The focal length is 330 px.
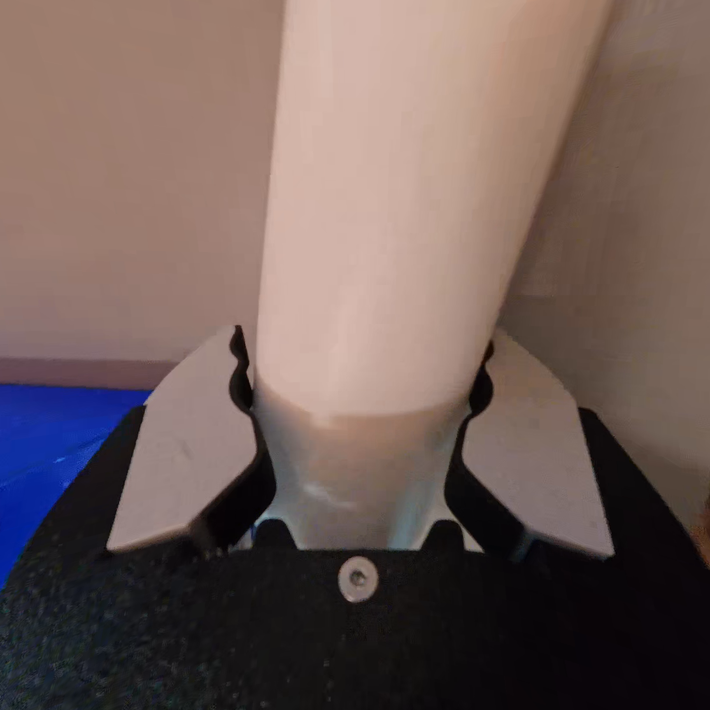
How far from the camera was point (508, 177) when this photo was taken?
0.065 meters

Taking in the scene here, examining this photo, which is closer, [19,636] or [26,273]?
[19,636]

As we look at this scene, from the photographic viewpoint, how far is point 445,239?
0.222ft

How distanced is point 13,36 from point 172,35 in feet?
0.279

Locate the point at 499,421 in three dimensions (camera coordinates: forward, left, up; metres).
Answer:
(0.080, -0.035, -0.016)

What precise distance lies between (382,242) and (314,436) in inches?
2.10

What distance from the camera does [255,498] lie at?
72mm

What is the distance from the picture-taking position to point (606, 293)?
14.2cm

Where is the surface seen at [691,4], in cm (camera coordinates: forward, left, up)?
(10.4, -10.9, 11.4)

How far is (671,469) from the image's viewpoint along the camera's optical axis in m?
0.164

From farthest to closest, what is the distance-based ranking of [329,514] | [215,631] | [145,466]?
[329,514]
[145,466]
[215,631]

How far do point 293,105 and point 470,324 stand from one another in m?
0.061

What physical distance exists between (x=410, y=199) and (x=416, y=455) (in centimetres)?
6.6

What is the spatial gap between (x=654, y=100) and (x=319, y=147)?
13.4 cm

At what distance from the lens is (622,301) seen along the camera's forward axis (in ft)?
0.465

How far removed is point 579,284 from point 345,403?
0.410ft

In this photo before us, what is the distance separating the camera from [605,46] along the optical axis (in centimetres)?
11.3

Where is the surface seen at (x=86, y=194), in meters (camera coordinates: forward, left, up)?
(0.181, 0.145, 0.088)

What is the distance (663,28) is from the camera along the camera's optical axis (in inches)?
4.23

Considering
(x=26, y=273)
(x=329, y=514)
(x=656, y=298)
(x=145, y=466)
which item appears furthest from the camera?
(x=26, y=273)

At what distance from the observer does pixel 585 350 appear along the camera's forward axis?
0.501 feet

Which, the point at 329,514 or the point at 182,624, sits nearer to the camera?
the point at 182,624

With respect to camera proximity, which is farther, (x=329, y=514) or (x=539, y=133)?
(x=329, y=514)
